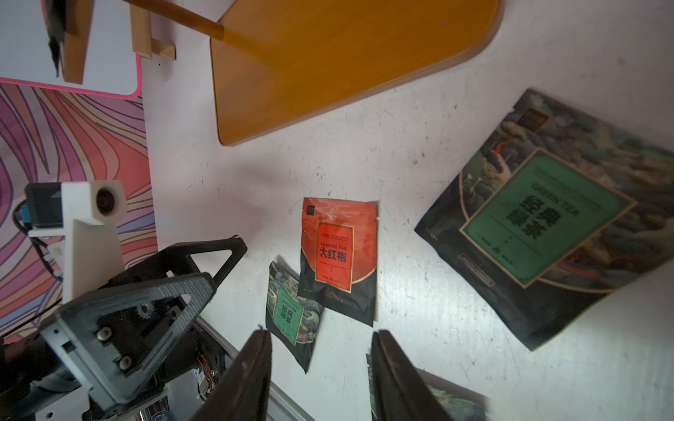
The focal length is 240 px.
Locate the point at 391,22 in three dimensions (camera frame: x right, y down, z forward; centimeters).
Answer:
(4.1, -10.8, 14.6)

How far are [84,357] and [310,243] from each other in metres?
0.162

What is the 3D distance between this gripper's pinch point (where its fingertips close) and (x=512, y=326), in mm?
100

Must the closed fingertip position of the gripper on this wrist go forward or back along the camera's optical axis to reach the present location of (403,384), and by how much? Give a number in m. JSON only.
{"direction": "back", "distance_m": 0.030}

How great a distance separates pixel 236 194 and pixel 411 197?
9.18 inches

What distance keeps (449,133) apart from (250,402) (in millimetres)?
152

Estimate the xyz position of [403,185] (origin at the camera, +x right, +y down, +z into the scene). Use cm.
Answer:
(5.3, -1.6, 16.0)

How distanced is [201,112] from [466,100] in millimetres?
361

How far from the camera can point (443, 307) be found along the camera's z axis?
0.493ft

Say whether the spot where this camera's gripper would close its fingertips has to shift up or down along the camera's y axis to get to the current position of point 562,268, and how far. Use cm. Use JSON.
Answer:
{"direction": "up", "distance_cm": 2.6}

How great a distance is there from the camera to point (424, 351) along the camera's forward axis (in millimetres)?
161

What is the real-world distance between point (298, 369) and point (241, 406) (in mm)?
227

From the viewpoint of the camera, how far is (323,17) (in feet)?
0.588

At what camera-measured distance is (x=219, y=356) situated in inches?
14.84

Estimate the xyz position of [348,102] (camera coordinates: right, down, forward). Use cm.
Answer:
(1.8, -7.6, 17.9)

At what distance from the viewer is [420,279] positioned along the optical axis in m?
0.159

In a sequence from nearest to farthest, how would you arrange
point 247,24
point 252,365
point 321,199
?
1. point 252,365
2. point 321,199
3. point 247,24

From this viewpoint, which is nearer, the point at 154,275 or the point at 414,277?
the point at 414,277

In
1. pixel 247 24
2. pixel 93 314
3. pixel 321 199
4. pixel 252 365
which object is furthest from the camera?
pixel 247 24

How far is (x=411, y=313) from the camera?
0.541 feet

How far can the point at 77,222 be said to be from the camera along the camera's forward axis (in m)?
0.171

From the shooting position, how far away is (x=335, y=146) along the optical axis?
197mm

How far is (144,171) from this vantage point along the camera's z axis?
24.33 inches

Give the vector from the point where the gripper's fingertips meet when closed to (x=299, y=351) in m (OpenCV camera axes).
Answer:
(-0.028, 0.089, 0.155)

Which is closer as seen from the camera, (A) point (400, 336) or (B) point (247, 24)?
(A) point (400, 336)

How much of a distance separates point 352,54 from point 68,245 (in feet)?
0.772

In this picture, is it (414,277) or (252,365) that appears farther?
(414,277)
